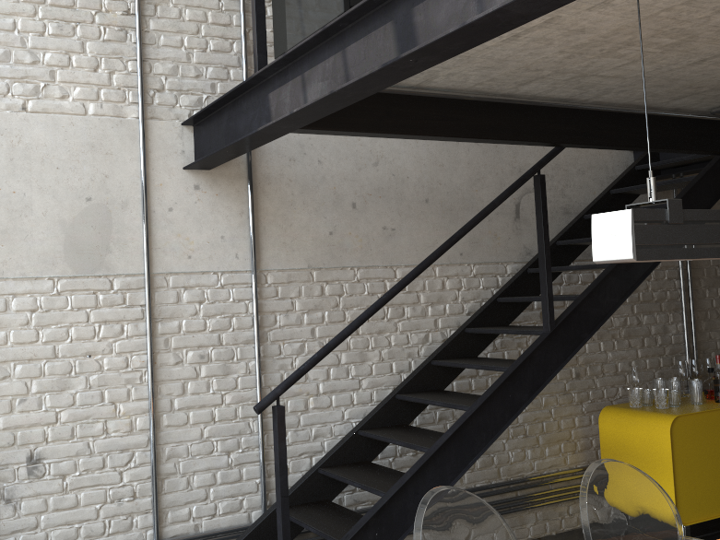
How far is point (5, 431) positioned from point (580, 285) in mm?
3617

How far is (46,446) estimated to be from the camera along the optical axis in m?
3.77

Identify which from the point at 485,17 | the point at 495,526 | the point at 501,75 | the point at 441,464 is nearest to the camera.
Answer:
the point at 485,17

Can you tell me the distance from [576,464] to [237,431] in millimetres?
2377

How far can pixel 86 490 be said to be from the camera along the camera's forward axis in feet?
12.6

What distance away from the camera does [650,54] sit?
3301 millimetres

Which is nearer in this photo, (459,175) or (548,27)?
(548,27)

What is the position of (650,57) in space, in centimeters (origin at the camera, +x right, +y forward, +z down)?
(118, 334, -86)

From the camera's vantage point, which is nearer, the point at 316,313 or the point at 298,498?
the point at 298,498

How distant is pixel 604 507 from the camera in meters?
2.86

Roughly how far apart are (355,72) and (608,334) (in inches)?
138

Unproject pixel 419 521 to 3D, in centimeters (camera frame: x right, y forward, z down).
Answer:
(18, 255, 77)

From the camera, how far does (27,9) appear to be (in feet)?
12.5

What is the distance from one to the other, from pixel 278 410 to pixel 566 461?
268 cm

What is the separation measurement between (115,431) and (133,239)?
0.94 m

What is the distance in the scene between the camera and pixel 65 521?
149 inches

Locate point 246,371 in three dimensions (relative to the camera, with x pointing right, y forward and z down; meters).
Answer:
(-0.60, 4.27, 0.53)

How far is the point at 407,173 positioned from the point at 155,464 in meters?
2.16

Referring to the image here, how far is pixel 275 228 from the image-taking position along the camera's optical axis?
14.4ft

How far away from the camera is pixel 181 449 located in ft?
13.4

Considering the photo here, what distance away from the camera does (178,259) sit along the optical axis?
411 cm

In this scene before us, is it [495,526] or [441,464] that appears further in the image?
[441,464]

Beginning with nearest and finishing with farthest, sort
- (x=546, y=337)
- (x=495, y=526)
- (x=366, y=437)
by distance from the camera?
(x=495, y=526) < (x=546, y=337) < (x=366, y=437)
